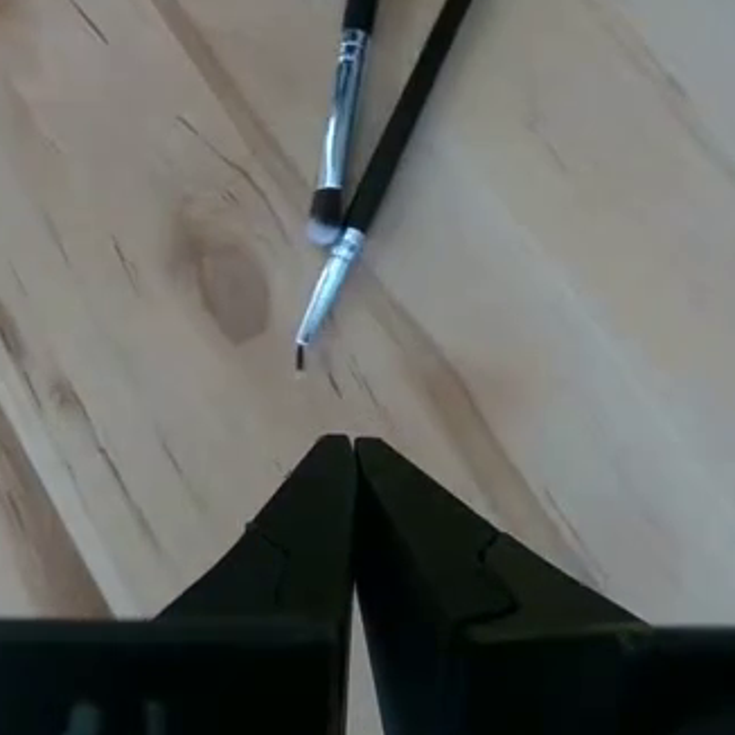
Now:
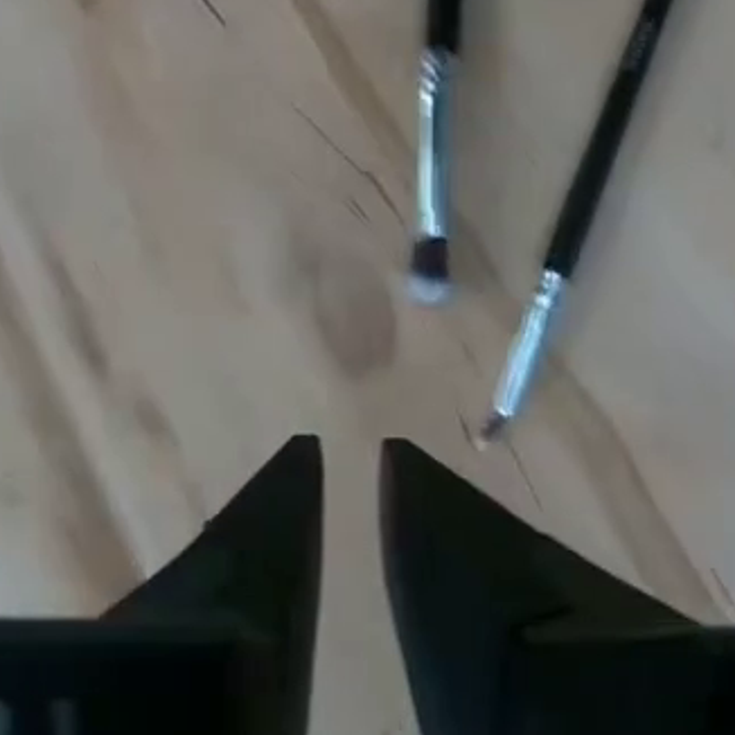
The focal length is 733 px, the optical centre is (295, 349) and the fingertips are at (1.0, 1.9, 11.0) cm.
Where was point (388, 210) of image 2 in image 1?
[258, 197]
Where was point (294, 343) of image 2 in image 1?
[184, 319]
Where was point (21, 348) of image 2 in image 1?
out of view
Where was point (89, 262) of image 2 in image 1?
[3, 262]
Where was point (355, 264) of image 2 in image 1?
[232, 246]
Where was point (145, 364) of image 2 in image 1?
[56, 346]
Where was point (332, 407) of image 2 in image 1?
[222, 371]
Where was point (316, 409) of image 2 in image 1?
[209, 373]
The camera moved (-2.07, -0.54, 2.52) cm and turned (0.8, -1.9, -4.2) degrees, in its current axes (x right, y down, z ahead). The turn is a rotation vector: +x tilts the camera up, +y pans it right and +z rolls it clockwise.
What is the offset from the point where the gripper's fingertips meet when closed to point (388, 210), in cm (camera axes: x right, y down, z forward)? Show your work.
Same point in image 1: (258, 197)
Lens distortion: small
Corrected for the turn = (258, 197) rotated by (-0.8, 1.9, 4.2) degrees = (293, 206)
Disparity in x = 293 - 388 = -95 px
Pixels from centre = 293 - 295 = -2 px
Depth = (focal length × move right - pixels from centre × move ahead) / disparity = (733 × (-2.07) - (-2) × 2.52) / (-95) = (-1517.31 - (-5.04)) / (-95) = -1512.27 / (-95) = 15.9 cm
Right of the camera = (x - centre x) × depth / focal length = (388 - 295) × 15.9 / 733 = 2.0 cm
Down from the camera = (y - centre y) × depth / focal length = (210 - 349) × 15.9 / 733 = -3.0 cm
Offset = (right, down, depth) - fingertips = (2.0, -3.0, 15.9) - (1.0, 1.9, 11.0) = (1.0, -4.9, 4.9) cm
Between the fingers? no
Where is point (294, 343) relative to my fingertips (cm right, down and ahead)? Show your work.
Same point in image 1: (184, 319)
Lens distortion: small
Corrected for the turn = (184, 319) rotated by (-0.8, 1.9, 4.2) degrees = (211, 322)
Disparity in x = 211 - 294 = -83 px
Pixels from centre = 211 - 295 = -84 px
Depth = (focal length × move right - pixels from centre × move ahead) / disparity = (733 × (-2.07) - (-84) × 2.52) / (-83) = (-1517.31 - (-211.68)) / (-83) = -1305.63 / (-83) = 15.7 cm
Right of the camera = (x - centre x) × depth / focal length = (294 - 295) × 15.7 / 733 = 0.0 cm
Down from the camera = (y - centre y) × depth / focal length = (343 - 349) × 15.7 / 733 = -0.1 cm
Offset = (right, down, depth) - fingertips = (0.0, -0.1, 15.7) - (1.0, 1.9, 11.0) = (-1.0, -2.0, 4.7) cm
Between the fingers? no
